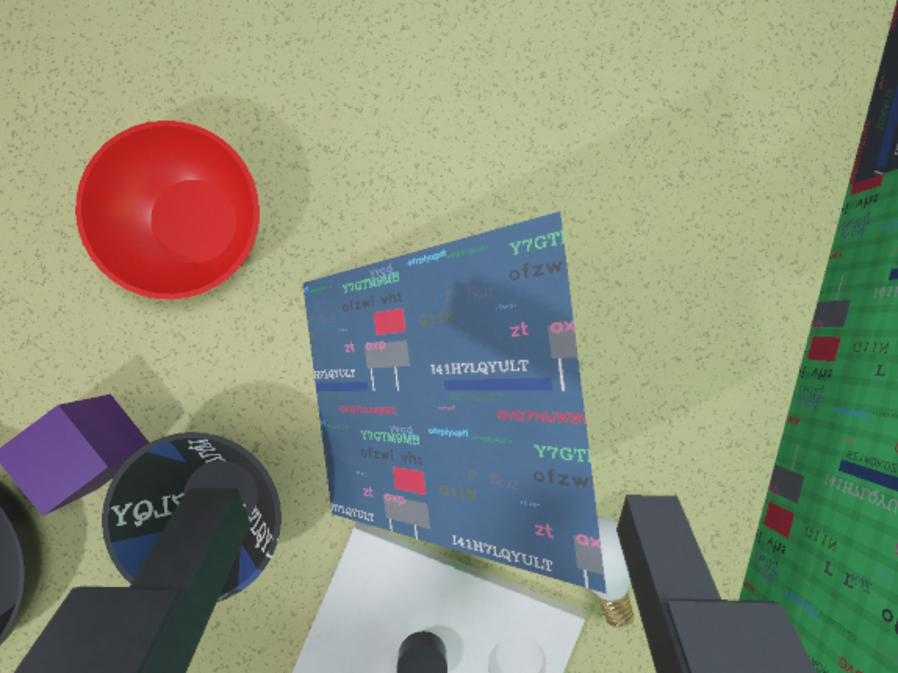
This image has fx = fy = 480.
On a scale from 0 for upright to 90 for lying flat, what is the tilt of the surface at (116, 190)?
Approx. 33°
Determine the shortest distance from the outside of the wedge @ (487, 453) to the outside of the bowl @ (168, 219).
Approx. 3cm
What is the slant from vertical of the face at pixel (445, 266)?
Approx. 46°
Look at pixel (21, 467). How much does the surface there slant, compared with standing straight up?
Approx. 90°
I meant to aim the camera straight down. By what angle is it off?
Approx. 2°
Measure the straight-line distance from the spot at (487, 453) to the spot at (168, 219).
Approx. 22cm
